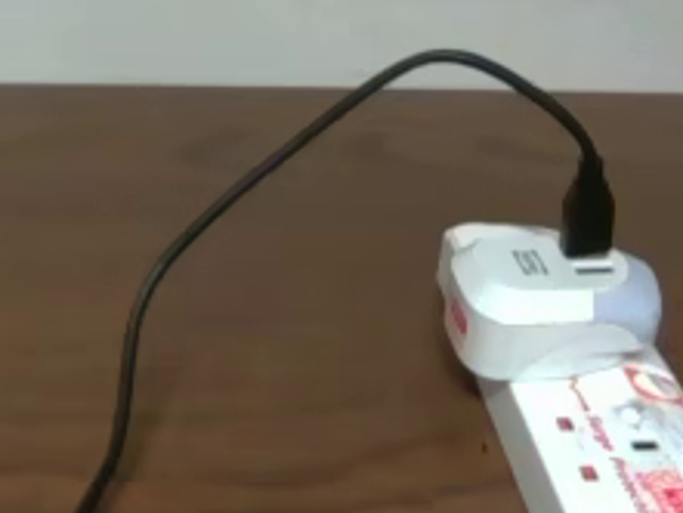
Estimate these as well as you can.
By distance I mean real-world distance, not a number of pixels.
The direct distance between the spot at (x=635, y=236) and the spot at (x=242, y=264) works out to 19.1 cm.
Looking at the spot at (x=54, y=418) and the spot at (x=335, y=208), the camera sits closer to the spot at (x=54, y=418).
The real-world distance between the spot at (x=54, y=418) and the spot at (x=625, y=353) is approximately 20.4 cm.
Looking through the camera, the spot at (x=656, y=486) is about 31.9 cm away.
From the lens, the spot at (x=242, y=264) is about 45.2 cm away.
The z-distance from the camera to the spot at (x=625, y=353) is 36.2 cm.
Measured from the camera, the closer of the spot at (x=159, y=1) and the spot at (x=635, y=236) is the spot at (x=635, y=236).
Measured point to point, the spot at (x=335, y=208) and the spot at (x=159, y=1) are 18.4 cm apart.
